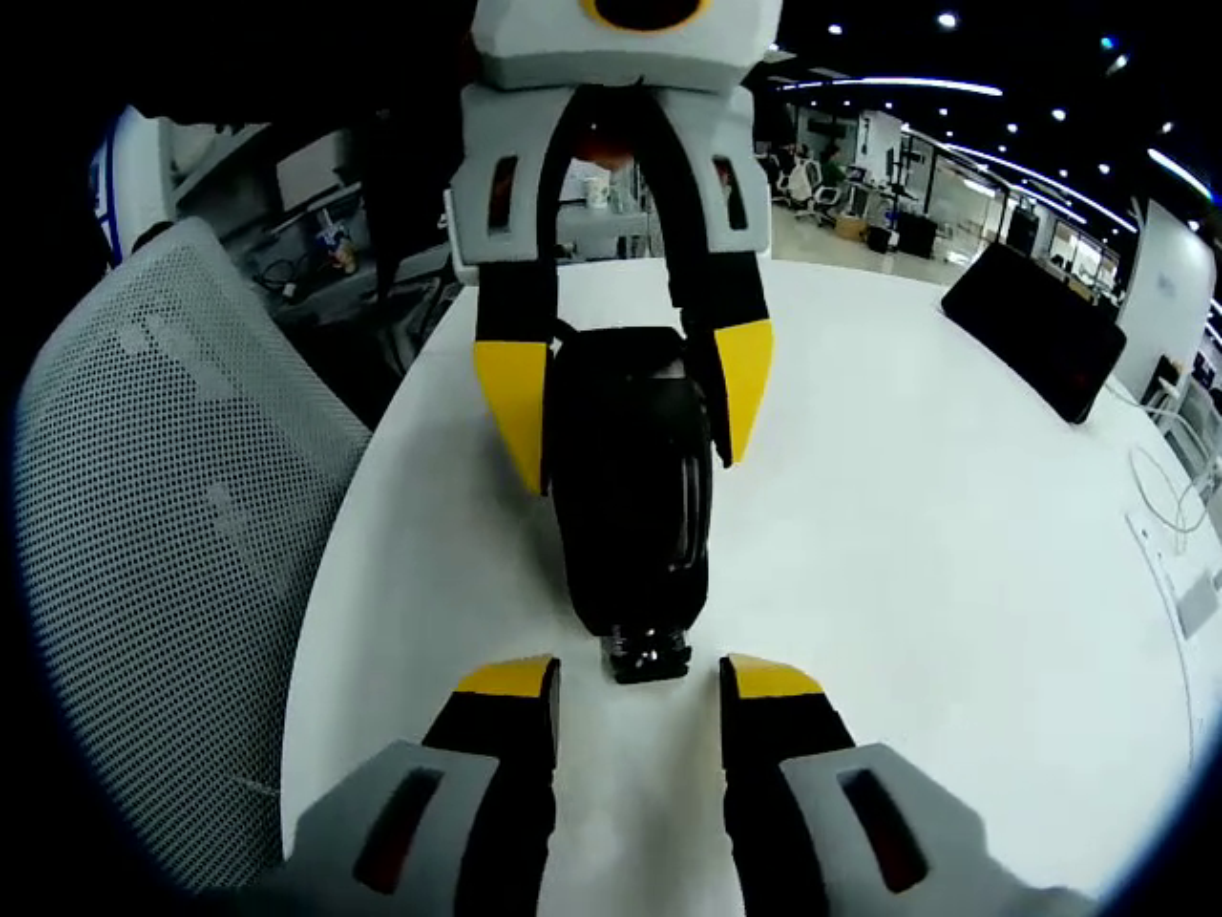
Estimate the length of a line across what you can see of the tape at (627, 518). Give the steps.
Actual size ≈ 4.2 cm
Edge pixels: (554, 509), (711, 501)
Apparent size = sqrt((711 - 554)^2 + (509 - 501)^2) = 157 px
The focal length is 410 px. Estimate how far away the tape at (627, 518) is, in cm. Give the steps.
Depth = focal length * actual size / apparent size = 410 * 4.2 / 157 = 11.0 cm
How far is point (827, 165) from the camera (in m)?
3.364
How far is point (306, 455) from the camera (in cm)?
18.1
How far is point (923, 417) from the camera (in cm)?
21.7
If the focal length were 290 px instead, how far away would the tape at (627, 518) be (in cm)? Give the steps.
Depth = focal length * actual size / apparent size = 290 * 4.2 / 157 = 7.8 cm
